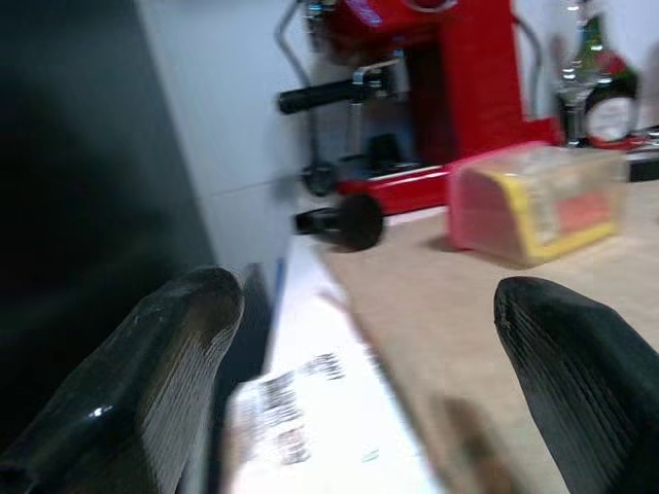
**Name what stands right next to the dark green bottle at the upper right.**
A clear stemmed glass

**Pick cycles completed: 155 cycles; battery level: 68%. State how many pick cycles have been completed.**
155 pick cycles have been completed.

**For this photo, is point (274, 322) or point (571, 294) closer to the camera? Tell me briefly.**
Point (571, 294).

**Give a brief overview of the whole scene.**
Two dark gripper fingers reach over a tan countertop with a white printed sheet or packet lying at its left side. Further back are a red coffee machine with black handles, a see-through container with pink and yellow parts, and a dark bottle beside a glass. The image is somewhat blurry, with a dark surface along the left and a pale wall behind.

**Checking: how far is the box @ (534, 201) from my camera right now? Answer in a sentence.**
The camera is 249 millimeters from the box @ (534, 201).

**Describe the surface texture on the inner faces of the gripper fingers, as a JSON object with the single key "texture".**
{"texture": "fine ridges"}

